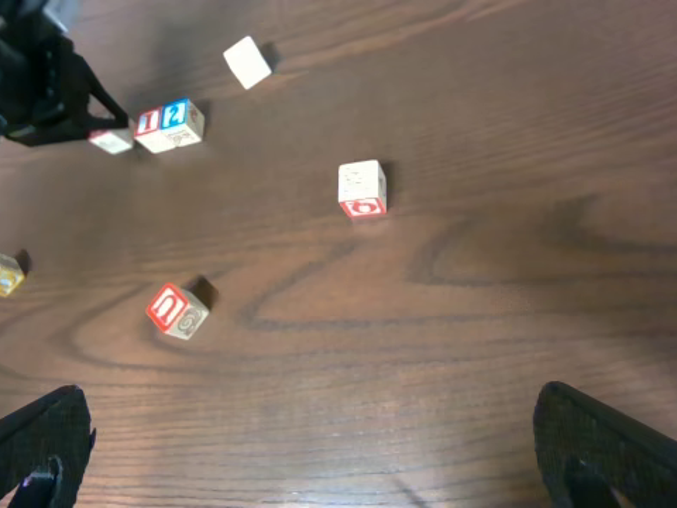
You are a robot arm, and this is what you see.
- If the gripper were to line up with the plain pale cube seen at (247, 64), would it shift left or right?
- It's left for the plain pale cube seen at (247, 64).
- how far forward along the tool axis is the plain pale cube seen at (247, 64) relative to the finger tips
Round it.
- About 15 inches, forward only.
